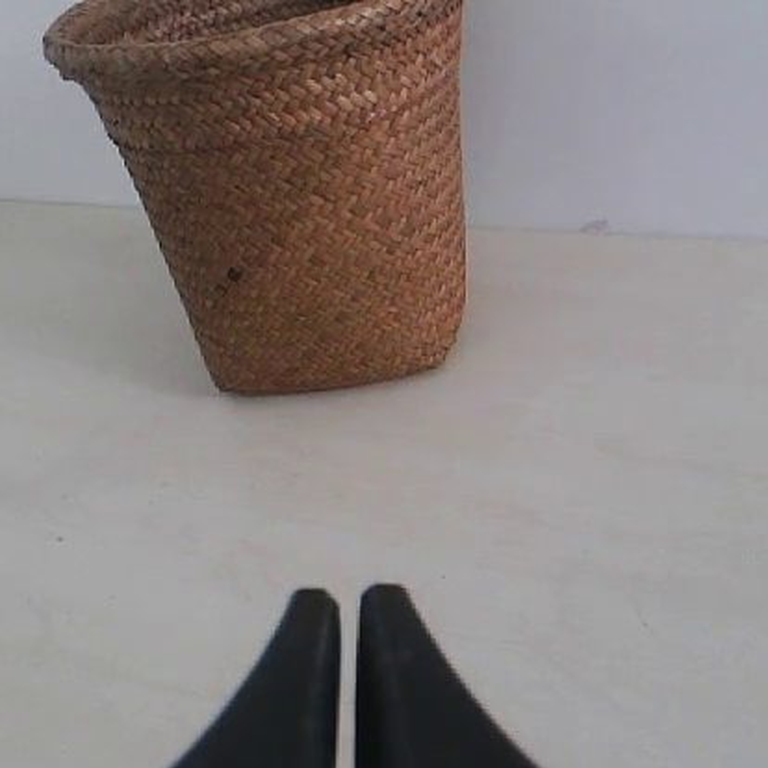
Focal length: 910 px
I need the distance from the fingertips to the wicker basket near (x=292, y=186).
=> approx. 41.1 cm
